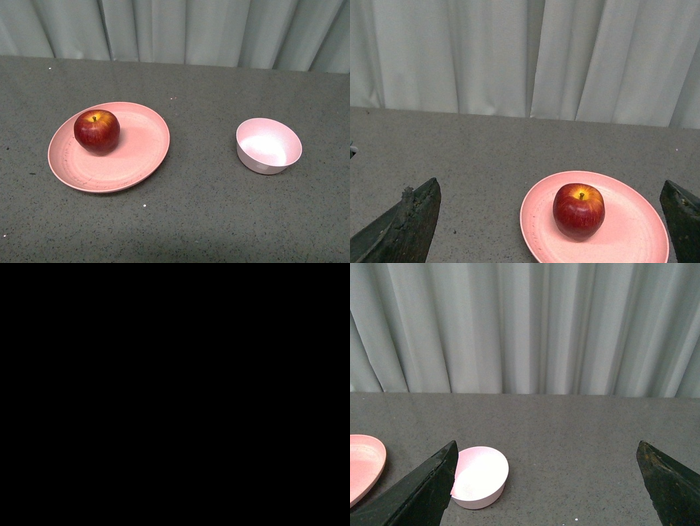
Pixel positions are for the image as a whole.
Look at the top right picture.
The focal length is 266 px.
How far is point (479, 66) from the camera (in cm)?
66.2
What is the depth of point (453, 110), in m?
0.731
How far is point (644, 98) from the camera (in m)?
0.696
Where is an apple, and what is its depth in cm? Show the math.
Location: (579, 210)
Edges: (579, 183), (579, 239)
Size in pixels = 239 - 183 = 56 px
Actual size ≈ 8.1 cm
Depth = focal length · actual size / size in pixels = 266 · 8.1 / 56 = 38.5 cm
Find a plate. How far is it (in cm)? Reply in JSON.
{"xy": [630, 248], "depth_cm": 39.8}
